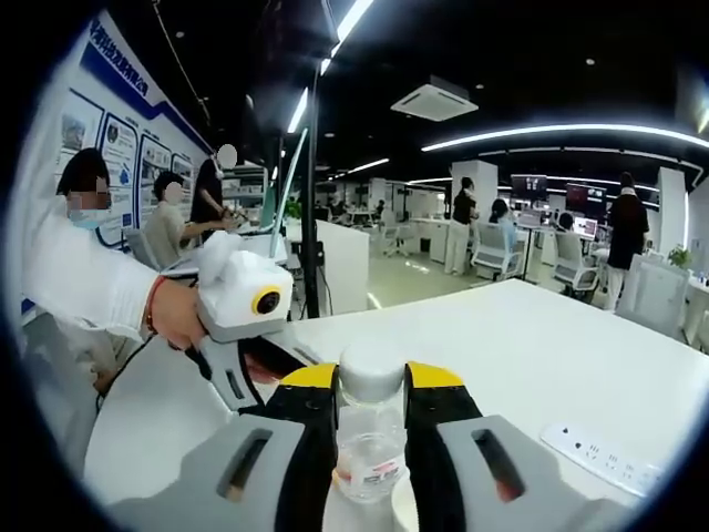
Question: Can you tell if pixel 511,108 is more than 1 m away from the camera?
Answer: Yes.

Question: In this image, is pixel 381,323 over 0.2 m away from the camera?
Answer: Yes.

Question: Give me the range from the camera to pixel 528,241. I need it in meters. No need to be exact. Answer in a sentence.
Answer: In camera coordinates, pixel 528,241 has a depth of 2.8 m.

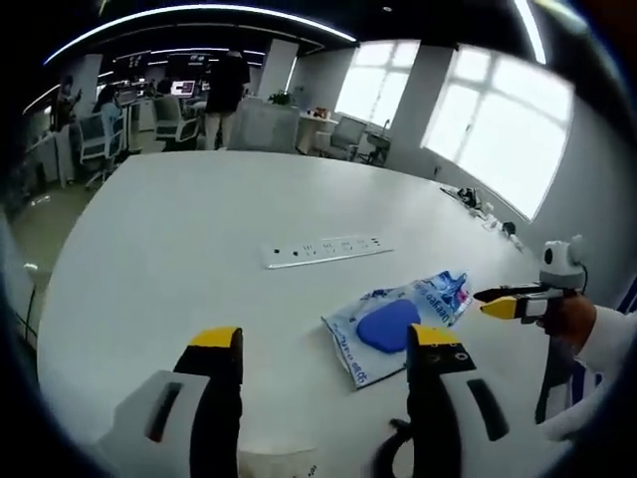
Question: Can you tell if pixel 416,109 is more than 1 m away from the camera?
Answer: Yes.

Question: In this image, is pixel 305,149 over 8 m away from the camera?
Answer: No.

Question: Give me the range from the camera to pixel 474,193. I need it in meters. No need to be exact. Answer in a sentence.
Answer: In camera coordinates, pixel 474,193 has a depth of 1.3 m.

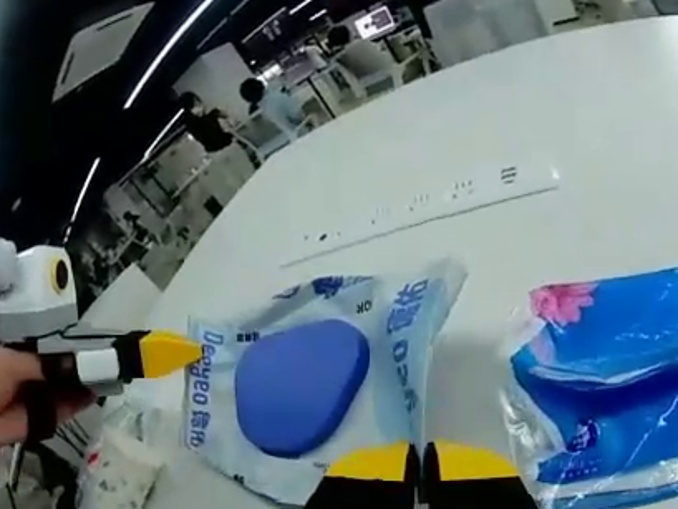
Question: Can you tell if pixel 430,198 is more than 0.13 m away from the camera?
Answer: Yes.

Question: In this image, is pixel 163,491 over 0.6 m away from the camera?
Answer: No.

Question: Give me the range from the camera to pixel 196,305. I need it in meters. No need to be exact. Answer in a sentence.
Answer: In camera coordinates, pixel 196,305 has a depth of 0.5 m.

